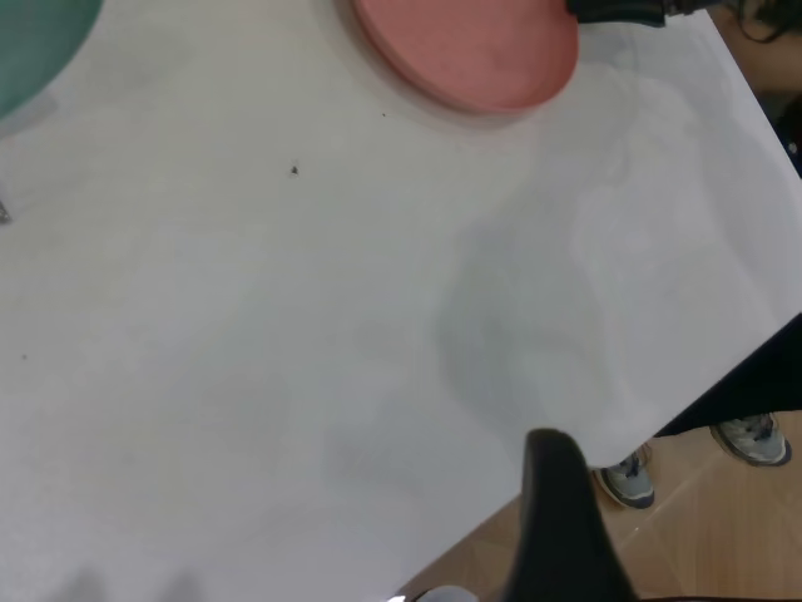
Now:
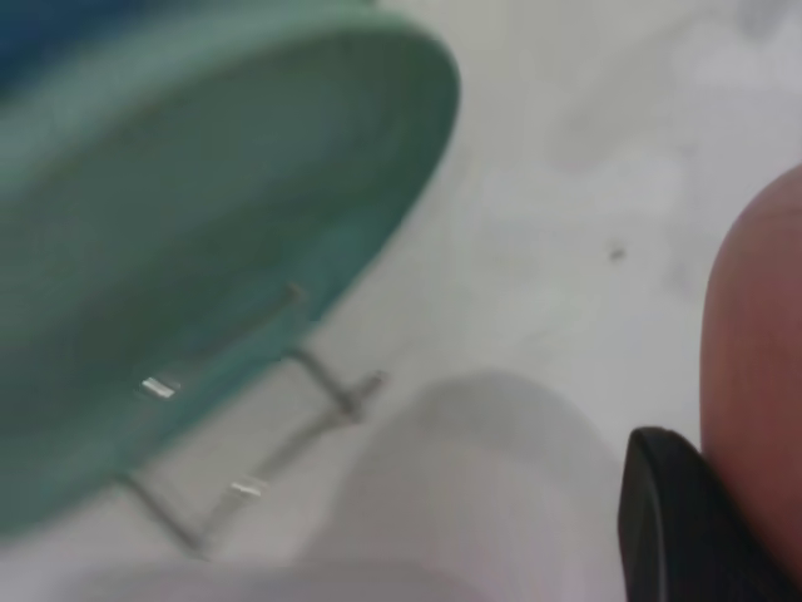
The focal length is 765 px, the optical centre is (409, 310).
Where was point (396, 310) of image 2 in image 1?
[68, 147]
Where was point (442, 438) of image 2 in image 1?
[75, 258]
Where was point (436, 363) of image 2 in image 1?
[91, 199]
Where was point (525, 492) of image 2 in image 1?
[137, 321]
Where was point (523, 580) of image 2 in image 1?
[109, 386]
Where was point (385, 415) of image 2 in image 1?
[26, 224]
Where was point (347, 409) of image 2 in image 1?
out of view
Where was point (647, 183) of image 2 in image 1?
[331, 129]
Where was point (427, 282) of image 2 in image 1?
[106, 136]
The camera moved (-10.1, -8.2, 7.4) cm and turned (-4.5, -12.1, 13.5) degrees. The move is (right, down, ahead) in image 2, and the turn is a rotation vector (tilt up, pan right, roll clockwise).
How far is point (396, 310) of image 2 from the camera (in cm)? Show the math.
Same point in image 1: (68, 147)
Lens distortion: small
Without the rotation = (68, 147) rotated by (4.5, 12.1, -13.5) degrees = (210, 159)
Disparity in x = 210 − 396 = -186 px
Pixels from centre = 210 − 409 = -199 px
Depth = (focal length × move right − pixels from centre × move ahead) ÷ disparity = (765 × (-10.1) − (-199) × 7.4) ÷ (-186) = (-7726.5 − (-1472.6)) ÷ (-186) = -6253.9 ÷ (-186) = 33.6 cm
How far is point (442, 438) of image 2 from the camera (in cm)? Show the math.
Same point in image 1: (75, 258)
Lens distortion: small
Without the rotation = (75, 258) rotated by (4.5, 12.1, -13.5) degrees = (242, 260)
Disparity in x = 242 − 442 = -200 px
Pixels from centre = 242 − 409 = -167 px
Depth = (focal length × move right − pixels from centre × move ahead) ÷ disparity = (765 × (-10.1) − (-167) × 7.4) ÷ (-200) = (-7726.5 − (-1235.8)) ÷ (-200) = -6490.7 ÷ (-200) = 32.5 cm
